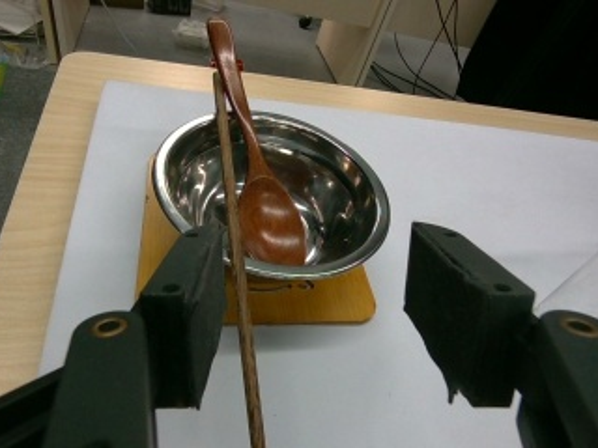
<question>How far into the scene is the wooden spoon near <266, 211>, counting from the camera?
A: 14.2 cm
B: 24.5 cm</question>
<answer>B: 24.5 cm</answer>
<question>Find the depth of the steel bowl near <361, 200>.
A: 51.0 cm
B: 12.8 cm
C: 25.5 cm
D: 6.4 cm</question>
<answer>C: 25.5 cm</answer>
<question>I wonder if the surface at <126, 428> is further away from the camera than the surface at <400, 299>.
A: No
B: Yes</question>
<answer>A: No</answer>
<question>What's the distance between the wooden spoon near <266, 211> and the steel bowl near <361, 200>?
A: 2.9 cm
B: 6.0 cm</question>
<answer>B: 6.0 cm</answer>
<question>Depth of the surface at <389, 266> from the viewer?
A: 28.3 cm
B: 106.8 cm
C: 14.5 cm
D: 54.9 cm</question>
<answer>A: 28.3 cm</answer>
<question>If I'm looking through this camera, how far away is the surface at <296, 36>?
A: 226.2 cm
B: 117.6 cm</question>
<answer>A: 226.2 cm</answer>
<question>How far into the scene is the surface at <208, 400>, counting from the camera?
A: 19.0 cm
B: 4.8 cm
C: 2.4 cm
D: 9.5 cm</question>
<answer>A: 19.0 cm</answer>
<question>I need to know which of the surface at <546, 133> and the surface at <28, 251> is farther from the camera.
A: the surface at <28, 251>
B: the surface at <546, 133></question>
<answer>B: the surface at <546, 133></answer>
